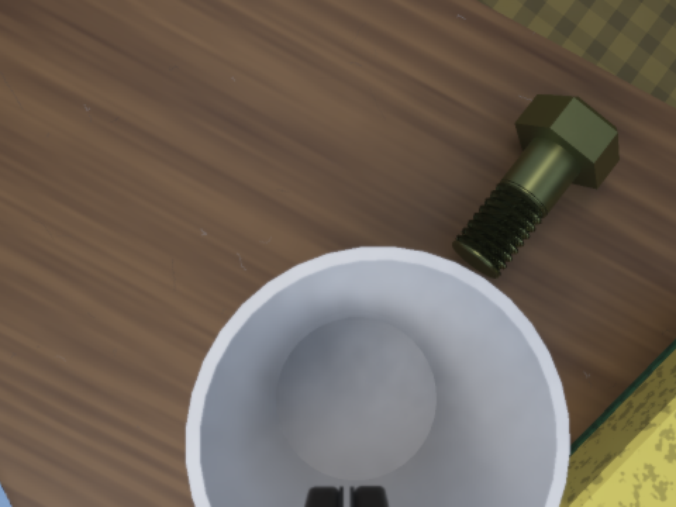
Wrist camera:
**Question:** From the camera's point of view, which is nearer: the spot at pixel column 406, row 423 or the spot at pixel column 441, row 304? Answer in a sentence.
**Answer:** When the spot at pixel column 406, row 423 and the spot at pixel column 441, row 304 are compared by distance to the camera, the closer is the spot at pixel column 441, row 304.

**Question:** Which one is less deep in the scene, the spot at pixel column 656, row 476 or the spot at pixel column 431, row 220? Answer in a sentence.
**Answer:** From the camera's viewpoint, the closer of the spot at pixel column 656, row 476 and the spot at pixel column 431, row 220 is the spot at pixel column 656, row 476.

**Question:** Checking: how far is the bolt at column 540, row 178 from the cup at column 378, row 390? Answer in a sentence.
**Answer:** A straight line from the bolt at column 540, row 178 to the cup at column 378, row 390 would be 8.9 cm long.

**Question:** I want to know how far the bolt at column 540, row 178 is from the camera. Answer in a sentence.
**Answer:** The distance between the lens and the bolt at column 540, row 178 is 23.9 cm.

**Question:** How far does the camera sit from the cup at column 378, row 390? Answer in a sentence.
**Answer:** From the viewpoint of this photo, the cup at column 378, row 390 is 25.2 cm away.

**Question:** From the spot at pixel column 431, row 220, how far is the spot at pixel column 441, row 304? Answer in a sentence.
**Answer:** The segment joining the spot at pixel column 431, row 220 and the spot at pixel column 441, row 304 has a length of 6.9 cm.

